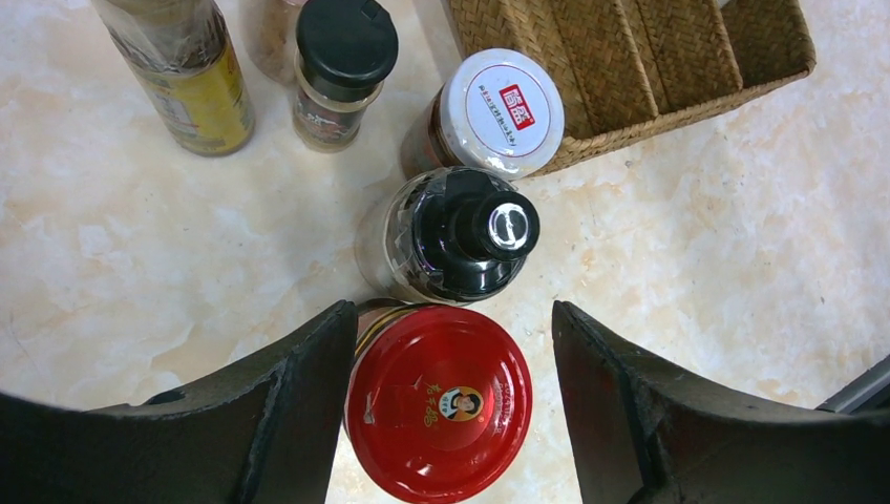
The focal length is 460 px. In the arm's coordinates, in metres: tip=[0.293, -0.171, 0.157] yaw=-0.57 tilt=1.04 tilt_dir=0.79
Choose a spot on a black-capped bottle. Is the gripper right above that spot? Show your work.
Black-capped bottle: at (446, 242)
Going straight down, the gripper lands at: (448, 311)
Error right in the picture ≈ 0.006 m
Error up in the picture ≈ 0.026 m
Picture right, in the arm's axes = (cos(yaw), sin(yaw)) = (cos(-0.57), sin(-0.57)) = (0.842, -0.540)
Picture up, in the arm's axes = (-sin(yaw), cos(yaw)) = (0.540, 0.842)
Move = error right × picture right + error up × picture up = 0.006 × (0.842, -0.540) + 0.026 × (0.540, 0.842) = (0.019, 0.019) m
Target = tip + move = (0.293, -0.171) + (0.019, 0.019) = (0.312, -0.152) m
Distance to move = √(0.019² + 0.019²) = 0.027 m
Lined up (within 0.02 m)? 0.027 ≥ 0.02, so no
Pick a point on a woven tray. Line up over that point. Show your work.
Woven tray: at (656, 63)
Going straight down, the gripper lands at: (448, 311)
Error right in the picture ≈ 0.222 m
Error up in the picture ≈ 0.200 m
Picture right, in the arm's axes = (cos(yaw), sin(yaw)) = (cos(-0.57), sin(-0.57)) = (0.842, -0.540)
Picture up, in the arm's axes = (-sin(yaw), cos(yaw)) = (0.540, 0.842)
Move = error right × picture right + error up × picture up = 0.222 × (0.842, -0.540) + 0.200 × (0.540, 0.842) = (0.295, 0.049) m
Target = tip + move = (0.293, -0.171) + (0.295, 0.049) = (0.588, -0.122) m
Distance to move = √(0.295² + 0.049²) = 0.299 m
Already lined up (within 0.02 m)? 0.299 ≥ 0.02, so no
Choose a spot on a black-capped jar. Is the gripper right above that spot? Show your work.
Black-capped jar: at (347, 39)
Going straight down, the gripper lands at: (448, 311)
Error right in the picture ≈ -0.034 m
Error up in the picture ≈ 0.107 m
Picture right, in the arm's axes = (cos(yaw), sin(yaw)) = (cos(-0.57), sin(-0.57)) = (0.842, -0.540)
Picture up, in the arm's axes = (-sin(yaw), cos(yaw)) = (0.540, 0.842)
Move = error right × picture right + error up × picture up = -0.034 × (0.842, -0.540) + 0.107 × (0.540, 0.842) = (0.029, 0.108) m
Target = tip + move = (0.293, -0.171) + (0.029, 0.108) = (0.322, -0.063) m
Distance to move = √(0.029² + 0.108²) = 0.112 m
Lined up (within 0.02 m)? 0.112 ≥ 0.02, so no
